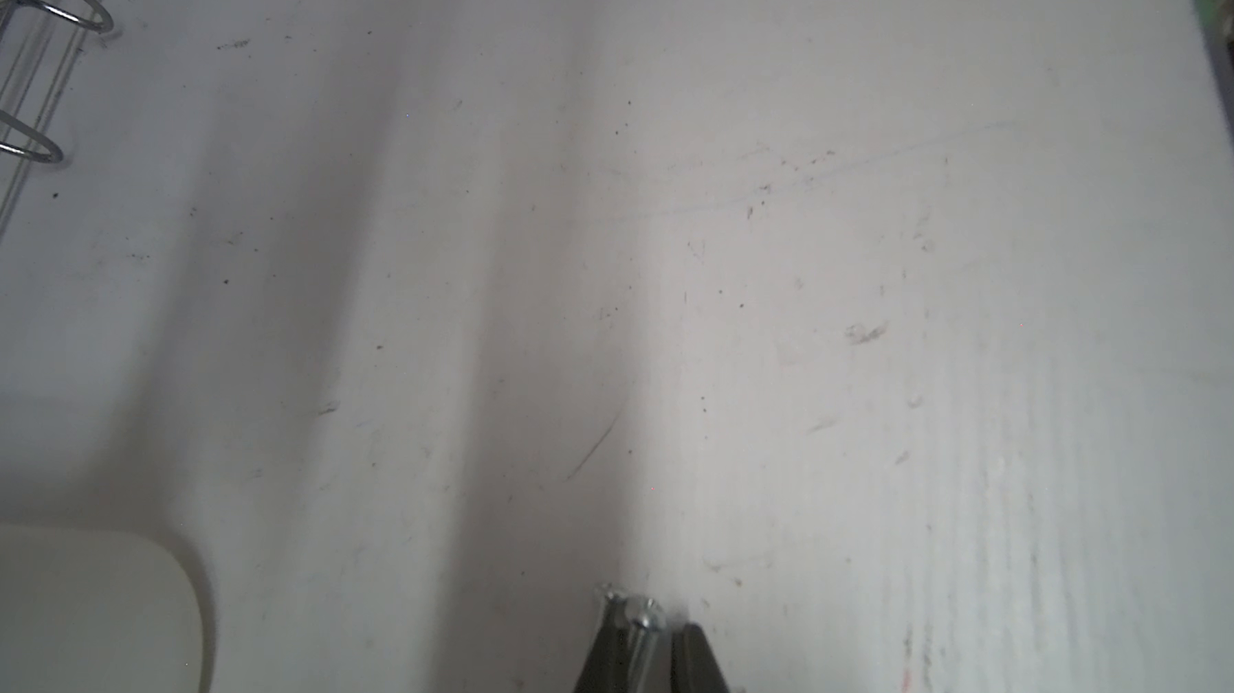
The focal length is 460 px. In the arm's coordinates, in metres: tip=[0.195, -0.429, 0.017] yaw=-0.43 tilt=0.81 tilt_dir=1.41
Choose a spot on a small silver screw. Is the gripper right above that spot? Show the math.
Small silver screw: at (638, 617)
Spot straight below the gripper: (661, 633)
Gap right in the picture ≈ -0.005 m
Gap up in the picture ≈ 0.003 m
Picture right, in the arm's axes = (cos(yaw), sin(yaw)) = (cos(-0.43), sin(-0.43)) = (0.909, -0.417)
Picture up, in the arm's axes = (-sin(yaw), cos(yaw)) = (0.417, 0.909)
Move = gap right × picture right + gap up × picture up = -0.005 × (0.909, -0.417) + 0.003 × (0.417, 0.909) = (-0.003, 0.005) m
Target = tip + move = (0.195, -0.429) + (-0.003, 0.005) = (0.192, -0.424) m
Distance to move = √((-0.003)² + 0.005²) = 0.006 m
Lined up (within 0.02 m)? 0.006 < 0.02, so yes
